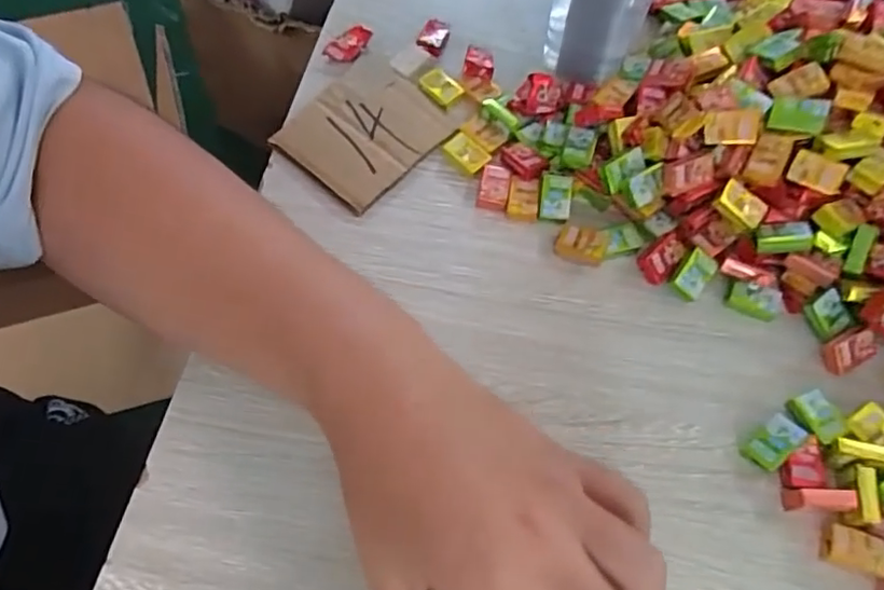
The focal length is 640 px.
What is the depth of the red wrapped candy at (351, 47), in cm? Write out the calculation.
Endpoints: (328, 60), (371, 31)
Physical size ≈ 3.4 cm
Apparent size = sqrt((371 - 328)^2 + (60 - 31)^2) = 52 px
Distance = focal length * physical size / apparent size = 640 * 3.4 / 52 = 41.8 cm
